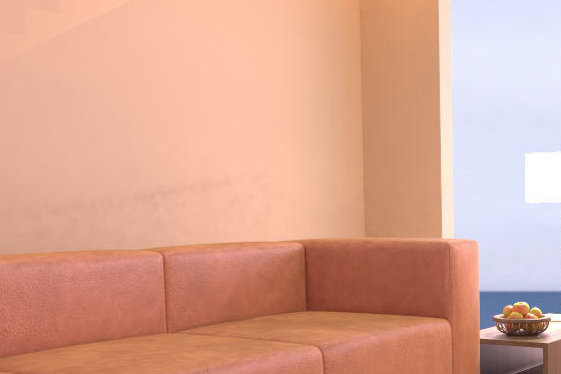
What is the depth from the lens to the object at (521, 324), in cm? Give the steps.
Edge pixels: (493, 320), (550, 321)
Physical span across the line of sight ≈ 23.1 cm
Span in pixels = √((550 − 493)² + (321 − 320)²) = 57 px
Focal length ≈ 890 px
Depth = focal length × physical span ÷ span in pixels = 890 × 23.1 ÷ 57 = 360.7 cm
